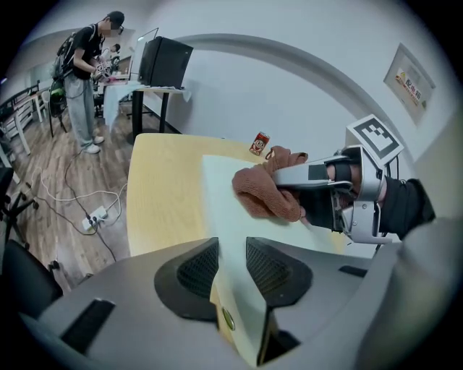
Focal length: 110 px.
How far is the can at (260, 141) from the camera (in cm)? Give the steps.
Physical size: about 8.8 cm
Opposite edges: (253, 153), (265, 134)
Size in the image = sqrt((265 - 253)^2 + (153 - 134)^2) = 22 px
Distance = focal length * physical size / size in the image = 110 * 8.8 / 22 = 44.0 cm
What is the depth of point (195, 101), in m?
1.211
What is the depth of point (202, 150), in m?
0.309
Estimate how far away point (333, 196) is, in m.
0.123
